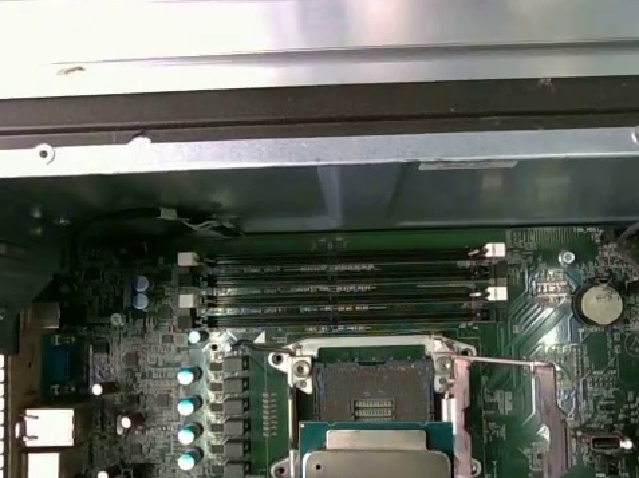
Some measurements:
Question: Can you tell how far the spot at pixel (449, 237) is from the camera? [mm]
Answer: About 264 mm from the camera.

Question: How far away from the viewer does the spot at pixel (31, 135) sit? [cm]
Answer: Somewhere near 13 cm.

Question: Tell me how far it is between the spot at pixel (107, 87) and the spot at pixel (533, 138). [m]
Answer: About 0.26 m, straight-line.

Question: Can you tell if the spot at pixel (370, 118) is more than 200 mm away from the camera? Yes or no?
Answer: no

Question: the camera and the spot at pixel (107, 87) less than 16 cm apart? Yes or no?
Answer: no

